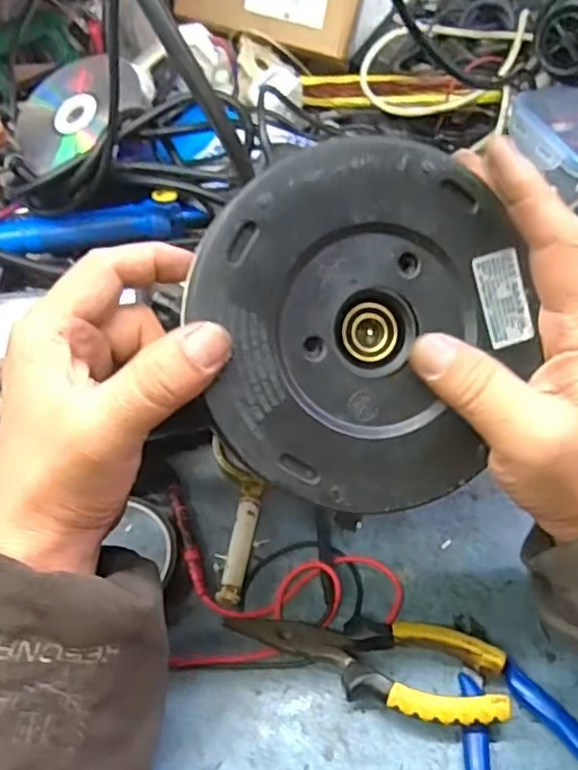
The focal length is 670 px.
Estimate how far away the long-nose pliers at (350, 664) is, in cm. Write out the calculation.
Edge pixels: (223, 619), (501, 722)
True size across the line of sight ≈ 16.7 cm
Size in pixels = √((501 − 223)² + (722 − 619)²) = 296 px
Depth = focal length × true size / size in pixels = 670 × 16.7 / 296 = 37.8 cm
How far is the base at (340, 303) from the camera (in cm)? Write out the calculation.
Edge pixels: (361, 137), (361, 516)
True size across the line of sight ≈ 15.9 cm
Size in pixels = 516 − 137 = 379 px
Depth = focal length × true size / size in pixels = 670 × 15.9 / 379 = 28.1 cm
